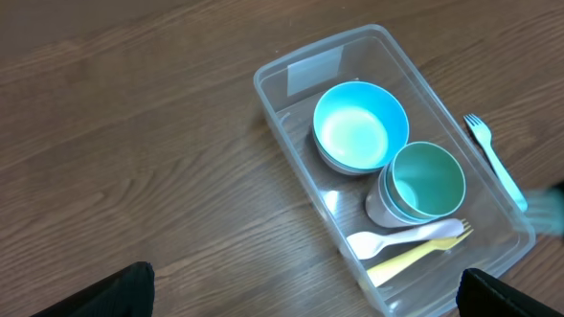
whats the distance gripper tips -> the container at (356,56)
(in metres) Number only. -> 0.385
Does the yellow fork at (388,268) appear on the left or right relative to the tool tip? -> right
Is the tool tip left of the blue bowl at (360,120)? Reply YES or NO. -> YES
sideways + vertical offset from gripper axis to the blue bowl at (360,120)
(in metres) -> right by 0.074; down by 0.059
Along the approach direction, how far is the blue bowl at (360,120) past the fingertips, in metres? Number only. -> 0.351
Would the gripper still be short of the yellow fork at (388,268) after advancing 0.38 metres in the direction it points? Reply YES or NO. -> NO
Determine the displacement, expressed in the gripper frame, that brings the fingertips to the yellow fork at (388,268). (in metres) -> right by 0.100; down by 0.206; forward by 0.218
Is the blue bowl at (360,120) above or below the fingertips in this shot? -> above
